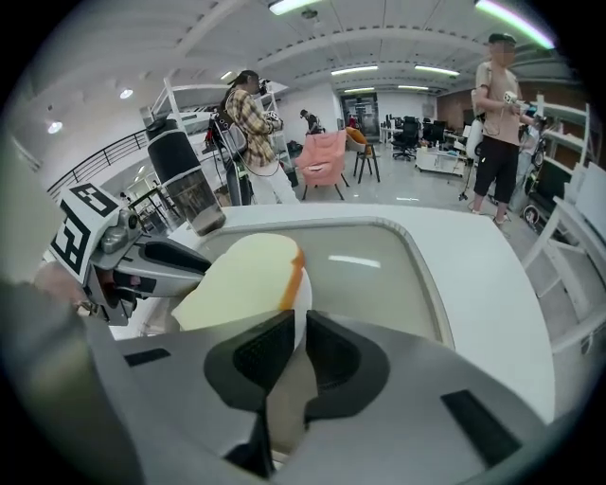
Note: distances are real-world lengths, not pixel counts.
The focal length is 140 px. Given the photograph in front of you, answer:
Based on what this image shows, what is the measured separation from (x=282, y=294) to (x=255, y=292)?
0.082 ft

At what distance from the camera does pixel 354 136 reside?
180.3cm

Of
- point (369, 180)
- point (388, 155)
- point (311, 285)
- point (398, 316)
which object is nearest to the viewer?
point (398, 316)

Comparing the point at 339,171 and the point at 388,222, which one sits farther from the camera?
the point at 339,171

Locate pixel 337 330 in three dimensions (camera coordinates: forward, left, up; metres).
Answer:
(0.071, -0.020, -0.050)

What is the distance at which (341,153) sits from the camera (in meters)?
1.642

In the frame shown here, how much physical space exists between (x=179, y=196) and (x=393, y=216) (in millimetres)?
395

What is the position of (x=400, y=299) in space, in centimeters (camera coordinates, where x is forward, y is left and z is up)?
(11.3, -9.1, -5.5)

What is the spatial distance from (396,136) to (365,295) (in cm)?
536.3

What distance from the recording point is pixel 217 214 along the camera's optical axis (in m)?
0.290

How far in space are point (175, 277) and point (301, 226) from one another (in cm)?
18.4

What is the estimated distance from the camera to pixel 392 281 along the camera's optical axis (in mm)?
129

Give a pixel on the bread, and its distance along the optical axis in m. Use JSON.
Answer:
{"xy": [240, 279], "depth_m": 0.128}

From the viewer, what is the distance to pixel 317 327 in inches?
3.11

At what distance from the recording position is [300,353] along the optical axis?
0.340 feet

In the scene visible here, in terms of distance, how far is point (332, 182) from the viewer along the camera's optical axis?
182.5 cm

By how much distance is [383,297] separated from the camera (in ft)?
0.392

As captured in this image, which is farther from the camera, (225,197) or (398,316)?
(225,197)
